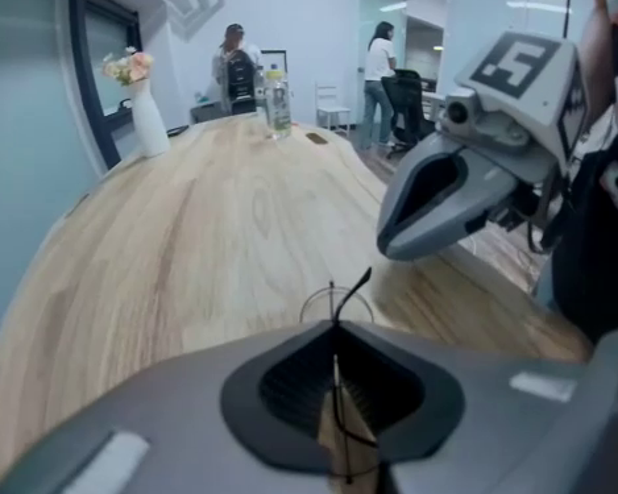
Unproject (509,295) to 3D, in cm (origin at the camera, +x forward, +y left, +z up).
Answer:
(13.3, -18.6, -5.2)

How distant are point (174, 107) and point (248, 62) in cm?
80.5

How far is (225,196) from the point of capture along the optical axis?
0.954 ft

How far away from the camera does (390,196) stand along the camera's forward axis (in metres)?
0.156

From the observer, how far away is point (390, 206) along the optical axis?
0.151 metres

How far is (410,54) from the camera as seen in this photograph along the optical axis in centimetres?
241.0

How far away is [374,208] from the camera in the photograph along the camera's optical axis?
0.242 m

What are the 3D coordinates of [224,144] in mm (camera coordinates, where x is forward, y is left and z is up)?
(509, 247, 287)

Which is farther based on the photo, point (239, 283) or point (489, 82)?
point (239, 283)

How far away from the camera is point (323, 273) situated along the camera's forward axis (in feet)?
0.590

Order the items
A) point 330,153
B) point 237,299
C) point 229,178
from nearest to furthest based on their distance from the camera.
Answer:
point 237,299 < point 229,178 < point 330,153

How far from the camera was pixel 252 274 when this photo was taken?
0.609ft

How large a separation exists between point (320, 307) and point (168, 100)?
7.454ft

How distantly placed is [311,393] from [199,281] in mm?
150

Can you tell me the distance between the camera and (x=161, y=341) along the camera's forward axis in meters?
0.143

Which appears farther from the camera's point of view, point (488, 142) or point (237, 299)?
point (237, 299)

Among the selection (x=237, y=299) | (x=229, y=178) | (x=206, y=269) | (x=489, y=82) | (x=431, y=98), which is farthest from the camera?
(x=431, y=98)

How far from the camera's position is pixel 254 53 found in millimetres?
1384

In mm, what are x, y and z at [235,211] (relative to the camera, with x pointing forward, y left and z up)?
(262, 100, 47)

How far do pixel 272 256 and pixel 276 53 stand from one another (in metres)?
2.743

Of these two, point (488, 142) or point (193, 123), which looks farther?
point (193, 123)

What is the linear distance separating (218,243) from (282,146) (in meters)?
0.325

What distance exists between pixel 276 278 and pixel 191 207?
19.8 centimetres
